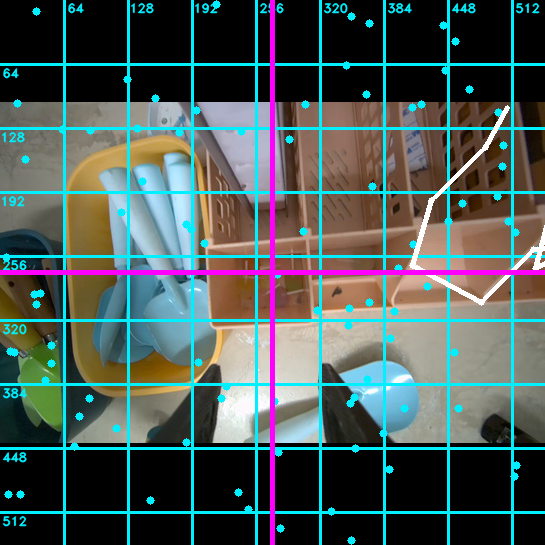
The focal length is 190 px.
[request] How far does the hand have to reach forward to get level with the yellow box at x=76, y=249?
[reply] 13.7 centimetres
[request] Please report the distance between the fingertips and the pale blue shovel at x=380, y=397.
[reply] 20.0 centimetres
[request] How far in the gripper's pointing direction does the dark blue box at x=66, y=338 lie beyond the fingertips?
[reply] 9.1 centimetres
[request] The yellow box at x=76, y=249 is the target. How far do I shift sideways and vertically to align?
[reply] 21.8 centimetres to the left / 1.2 centimetres up
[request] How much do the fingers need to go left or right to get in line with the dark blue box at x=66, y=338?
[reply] 22.2 centimetres to the left
